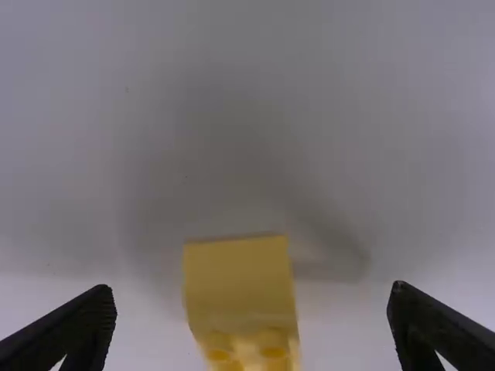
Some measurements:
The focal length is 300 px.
Q: What 3D move, in the hand's own frame, puts the fingertips on the studded yellow block near (241, 286)? (in cm) Just the number. Positive means right and up and forward.
A: [-0.3, 1.0, -0.5]
